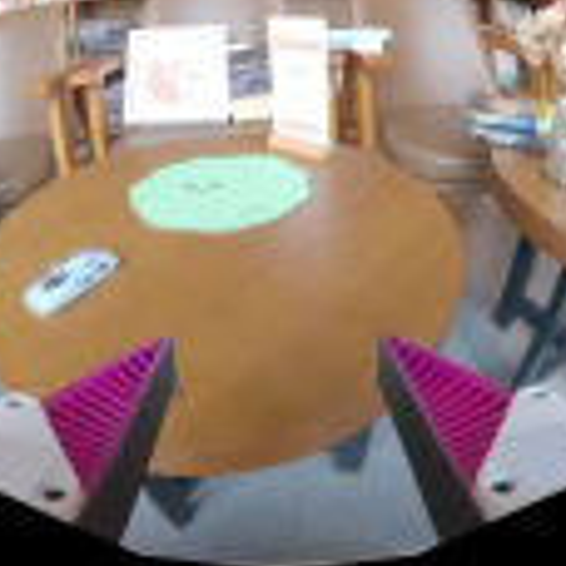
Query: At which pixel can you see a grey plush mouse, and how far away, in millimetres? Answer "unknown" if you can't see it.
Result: unknown
